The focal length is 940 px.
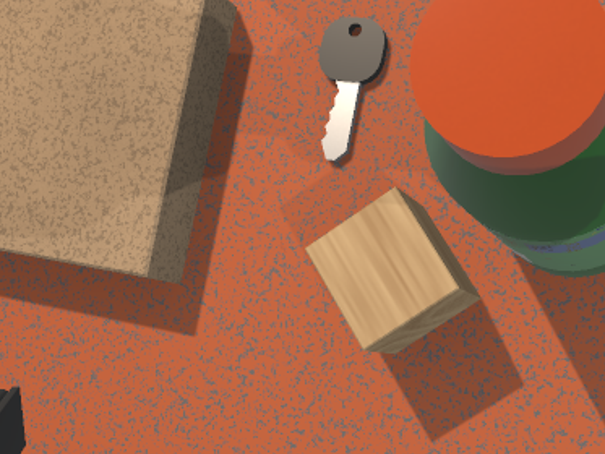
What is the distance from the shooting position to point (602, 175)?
0.153 metres

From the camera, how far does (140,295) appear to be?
27.9cm

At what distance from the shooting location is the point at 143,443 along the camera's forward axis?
27.2cm

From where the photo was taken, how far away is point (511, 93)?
13.6 cm

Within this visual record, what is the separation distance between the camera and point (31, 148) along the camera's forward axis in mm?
276

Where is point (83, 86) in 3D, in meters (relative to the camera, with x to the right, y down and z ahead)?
(-0.062, -0.040, 0.273)

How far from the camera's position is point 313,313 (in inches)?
10.19

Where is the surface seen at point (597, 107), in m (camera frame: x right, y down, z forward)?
(0.042, -0.017, 0.132)

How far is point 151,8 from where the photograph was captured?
10.58 inches

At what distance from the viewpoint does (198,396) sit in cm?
26.8
